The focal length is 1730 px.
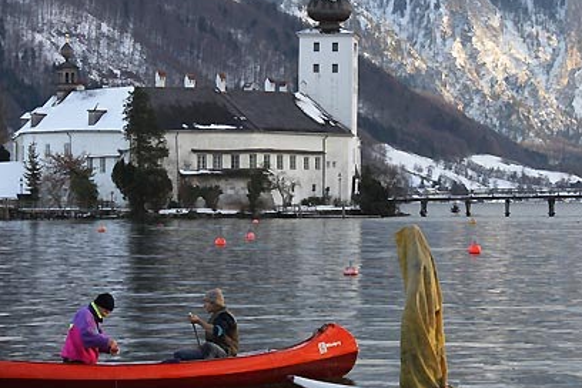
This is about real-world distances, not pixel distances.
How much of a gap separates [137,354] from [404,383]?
11678 millimetres

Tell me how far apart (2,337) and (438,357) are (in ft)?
60.7

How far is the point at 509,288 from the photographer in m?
73.8

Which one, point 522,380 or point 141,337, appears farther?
point 141,337

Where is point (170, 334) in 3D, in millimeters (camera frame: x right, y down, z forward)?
(-3594, 4190, 51606)

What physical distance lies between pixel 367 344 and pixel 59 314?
1355 centimetres

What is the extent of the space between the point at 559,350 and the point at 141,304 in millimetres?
19518

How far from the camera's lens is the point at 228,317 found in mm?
39714

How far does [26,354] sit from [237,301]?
19.1 metres

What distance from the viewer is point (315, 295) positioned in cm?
6858

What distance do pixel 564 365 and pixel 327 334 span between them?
24.4ft

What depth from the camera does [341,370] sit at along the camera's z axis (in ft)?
134

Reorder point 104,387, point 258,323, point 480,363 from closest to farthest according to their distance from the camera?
point 104,387 → point 480,363 → point 258,323

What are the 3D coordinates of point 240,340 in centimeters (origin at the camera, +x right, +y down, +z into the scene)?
(-146, 422, 5000)

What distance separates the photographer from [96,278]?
77.9 meters

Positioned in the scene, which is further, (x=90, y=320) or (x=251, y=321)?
(x=251, y=321)

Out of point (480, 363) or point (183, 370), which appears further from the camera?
point (480, 363)

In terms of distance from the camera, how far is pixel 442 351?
36.8 metres

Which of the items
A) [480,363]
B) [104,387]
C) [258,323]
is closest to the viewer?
[104,387]

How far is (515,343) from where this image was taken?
165 ft

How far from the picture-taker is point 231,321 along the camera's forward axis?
39.7 metres

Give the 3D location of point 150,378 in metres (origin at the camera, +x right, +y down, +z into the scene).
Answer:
(-3.10, 4.07, 38.14)

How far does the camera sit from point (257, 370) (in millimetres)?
39191
